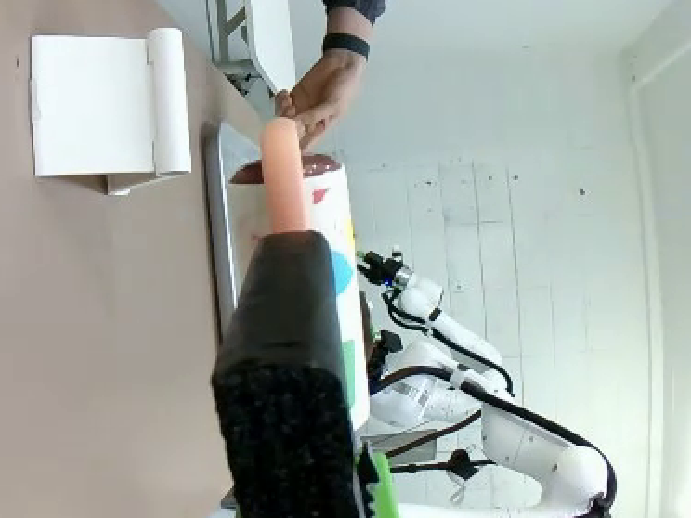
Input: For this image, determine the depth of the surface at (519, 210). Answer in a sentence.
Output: Along the camera's viewing axis, the surface at (519, 210) is 437 centimeters out.
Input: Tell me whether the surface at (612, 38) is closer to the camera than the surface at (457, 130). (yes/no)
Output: yes
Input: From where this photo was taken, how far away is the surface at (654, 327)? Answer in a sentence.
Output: Looking through the camera, the surface at (654, 327) is about 408 centimeters away.
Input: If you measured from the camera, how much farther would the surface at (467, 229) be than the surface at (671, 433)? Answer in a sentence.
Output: The distance from the camera to the surface at (467, 229) exceeds that to the surface at (671, 433) by 64 centimeters.
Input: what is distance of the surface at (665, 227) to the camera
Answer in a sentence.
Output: In camera coordinates, the surface at (665, 227) has a depth of 386 centimeters.
